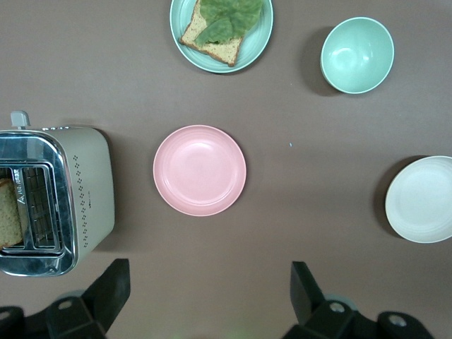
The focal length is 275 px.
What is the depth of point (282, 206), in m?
0.620
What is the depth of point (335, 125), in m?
0.581
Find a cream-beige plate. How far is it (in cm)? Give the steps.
Pixel: (421, 199)
Endpoints: (418, 160), (418, 242)
Apparent size = 242 - 160 = 82 px
Physical size ~ 18.6 cm
Depth = focal length * physical size / apparent size = 275 * 18.6 / 82 = 62.4 cm
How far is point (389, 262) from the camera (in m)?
0.642
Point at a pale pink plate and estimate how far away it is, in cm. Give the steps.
Pixel: (201, 170)
Endpoints: (152, 170), (246, 170)
Apparent size = 246 - 152 = 94 px
Physical size ~ 20.1 cm
Depth = focal length * physical size / apparent size = 275 * 20.1 / 94 = 58.8 cm
